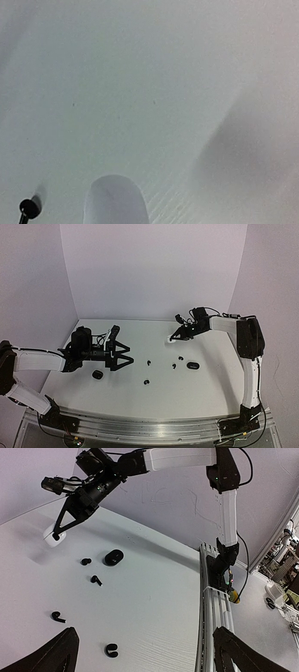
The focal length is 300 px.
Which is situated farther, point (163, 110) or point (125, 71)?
point (125, 71)

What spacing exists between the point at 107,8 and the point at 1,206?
0.742ft

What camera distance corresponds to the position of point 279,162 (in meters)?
0.161

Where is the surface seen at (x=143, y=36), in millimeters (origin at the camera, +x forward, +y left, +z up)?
(231, 4, 60)

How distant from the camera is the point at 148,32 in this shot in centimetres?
23.0

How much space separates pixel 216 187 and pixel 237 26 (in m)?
0.108

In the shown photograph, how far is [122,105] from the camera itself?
22.5 centimetres

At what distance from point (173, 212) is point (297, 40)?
0.137 meters

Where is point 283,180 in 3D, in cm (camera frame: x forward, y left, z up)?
(15.7, -7.9, -3.9)

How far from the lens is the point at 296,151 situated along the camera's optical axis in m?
0.158

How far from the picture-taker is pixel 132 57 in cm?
23.2

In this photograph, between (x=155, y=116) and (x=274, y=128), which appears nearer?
(x=274, y=128)

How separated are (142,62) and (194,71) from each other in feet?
0.145

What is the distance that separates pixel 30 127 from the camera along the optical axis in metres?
0.272

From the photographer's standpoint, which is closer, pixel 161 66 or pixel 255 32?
pixel 255 32

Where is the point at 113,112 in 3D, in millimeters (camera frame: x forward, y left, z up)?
(228, 28, 0)

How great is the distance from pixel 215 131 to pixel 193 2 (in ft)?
0.332

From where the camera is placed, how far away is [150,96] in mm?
215

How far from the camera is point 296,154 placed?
0.157 m

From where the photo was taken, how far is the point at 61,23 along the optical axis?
28.9 centimetres

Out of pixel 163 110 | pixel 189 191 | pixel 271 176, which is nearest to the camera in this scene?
pixel 271 176

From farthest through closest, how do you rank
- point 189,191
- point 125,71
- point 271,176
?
point 125,71 > point 189,191 > point 271,176

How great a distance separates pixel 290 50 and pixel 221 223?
115 mm
